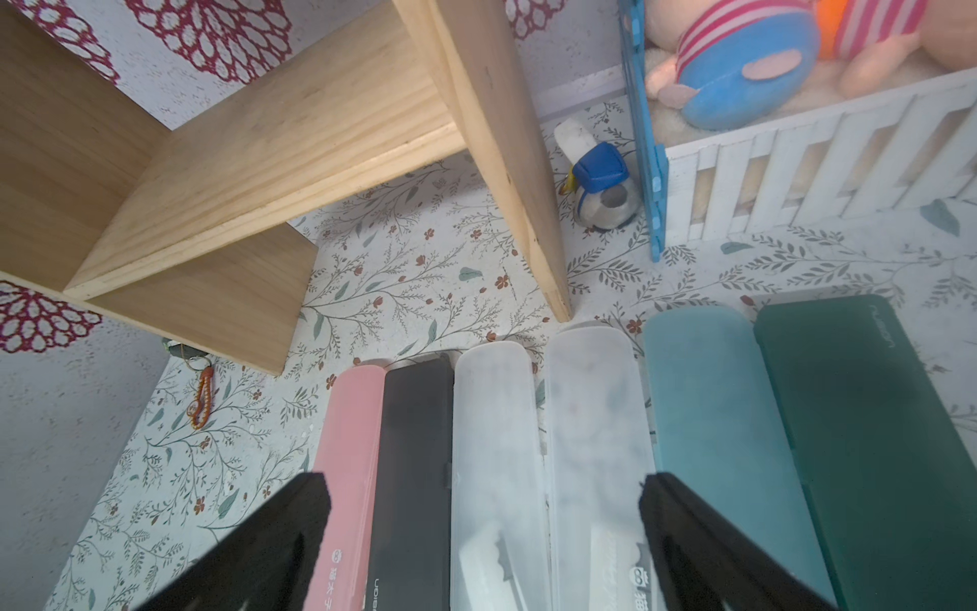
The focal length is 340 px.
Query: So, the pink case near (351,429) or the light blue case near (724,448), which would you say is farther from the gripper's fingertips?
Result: pink case
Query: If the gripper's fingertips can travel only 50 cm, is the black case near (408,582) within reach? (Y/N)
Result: Y
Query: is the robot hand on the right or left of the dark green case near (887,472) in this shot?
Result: left
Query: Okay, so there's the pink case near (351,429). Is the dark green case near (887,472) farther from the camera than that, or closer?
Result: closer
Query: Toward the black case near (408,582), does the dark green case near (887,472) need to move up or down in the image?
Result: down
